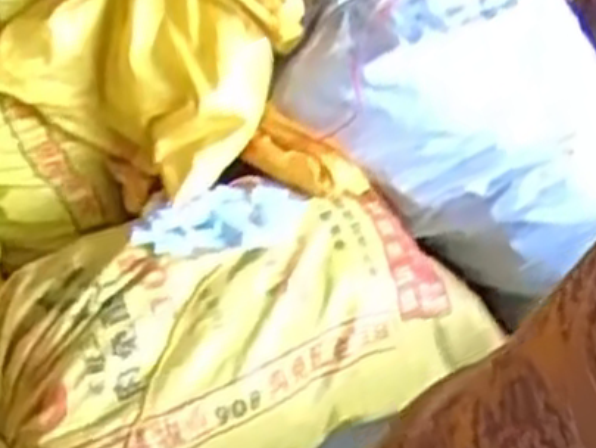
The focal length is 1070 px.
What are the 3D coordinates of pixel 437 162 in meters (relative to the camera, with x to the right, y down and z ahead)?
(0.213, -0.092, 1.663)

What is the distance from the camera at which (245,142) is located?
5.078ft

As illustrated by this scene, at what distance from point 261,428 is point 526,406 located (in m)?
1.049

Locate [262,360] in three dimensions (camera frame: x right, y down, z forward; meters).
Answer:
(-0.045, 0.174, 1.356)

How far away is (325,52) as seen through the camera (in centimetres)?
161.8

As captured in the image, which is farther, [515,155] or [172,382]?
[515,155]

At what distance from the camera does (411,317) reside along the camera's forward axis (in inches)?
61.09

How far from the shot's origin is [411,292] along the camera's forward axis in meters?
1.543

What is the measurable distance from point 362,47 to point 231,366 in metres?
0.557

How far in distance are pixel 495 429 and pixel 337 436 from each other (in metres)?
1.193

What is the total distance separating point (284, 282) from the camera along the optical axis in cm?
144.3

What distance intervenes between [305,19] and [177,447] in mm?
726

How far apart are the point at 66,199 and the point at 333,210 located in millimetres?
403

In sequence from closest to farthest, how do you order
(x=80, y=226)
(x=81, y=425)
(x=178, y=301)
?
1. (x=81, y=425)
2. (x=178, y=301)
3. (x=80, y=226)

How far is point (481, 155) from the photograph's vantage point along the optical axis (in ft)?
5.543

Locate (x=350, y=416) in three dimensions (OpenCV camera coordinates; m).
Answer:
(0.074, 0.268, 1.488)

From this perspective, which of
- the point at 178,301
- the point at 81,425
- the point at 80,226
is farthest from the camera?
the point at 80,226

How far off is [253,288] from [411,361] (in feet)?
0.935

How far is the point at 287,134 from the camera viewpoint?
1.579 m

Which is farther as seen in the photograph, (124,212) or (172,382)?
(124,212)

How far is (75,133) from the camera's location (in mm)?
1565

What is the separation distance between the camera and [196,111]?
1.494m
